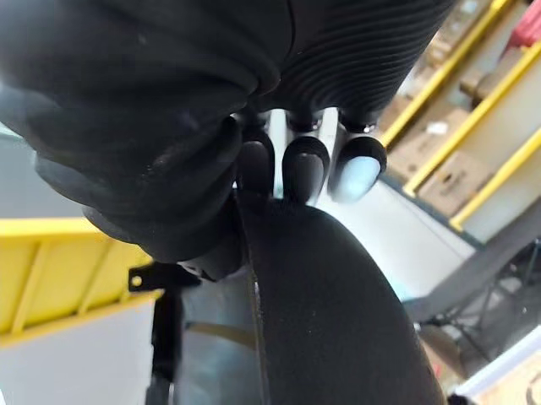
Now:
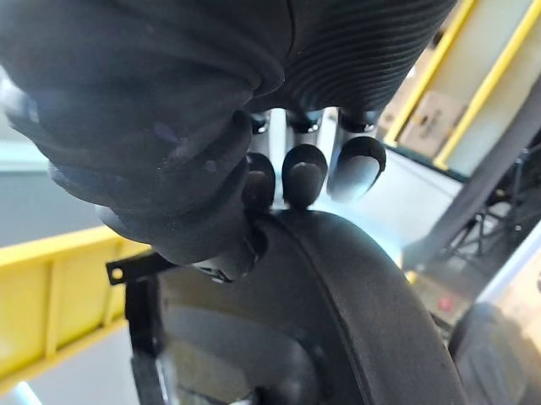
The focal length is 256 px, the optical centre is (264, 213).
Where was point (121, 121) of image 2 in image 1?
on the gripper
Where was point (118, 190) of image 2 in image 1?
on the gripper
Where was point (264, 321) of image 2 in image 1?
out of view
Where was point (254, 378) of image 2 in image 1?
out of view
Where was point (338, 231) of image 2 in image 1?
on the gripper
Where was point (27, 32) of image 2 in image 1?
on the gripper
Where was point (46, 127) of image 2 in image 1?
on the gripper
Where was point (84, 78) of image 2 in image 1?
on the gripper
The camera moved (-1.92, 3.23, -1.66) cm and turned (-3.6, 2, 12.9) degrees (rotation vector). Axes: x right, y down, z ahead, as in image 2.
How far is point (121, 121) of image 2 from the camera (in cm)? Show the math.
In image 1: it moves with the camera, so can't triangulate
Estimated depth ≈ 4.8 cm
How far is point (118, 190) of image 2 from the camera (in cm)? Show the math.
In image 1: it moves with the camera, so can't triangulate
Estimated depth ≈ 6.0 cm
